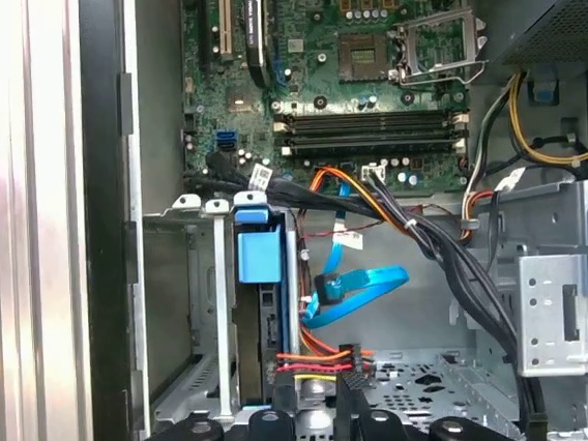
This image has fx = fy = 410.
I'd like the distance from the camera to point column 66, row 91. Reply in plain English. Answer: 38.9 cm from the camera.
Tell me the distance from the viewpoint to point column 108, row 109. Reply in plain English. Answer: Estimated at 20.5 cm.
Depth reading at point column 71, row 16? Reply in plain English. Answer: Its depth is about 39.2 cm.
distance camera point column 545, row 137
Reply in plain English. Answer: That's 35.8 cm.
What's farther from the viewpoint: point column 437, row 325 or point column 341, row 305? Reply in plain English. Answer: Point column 437, row 325 lies farther out.
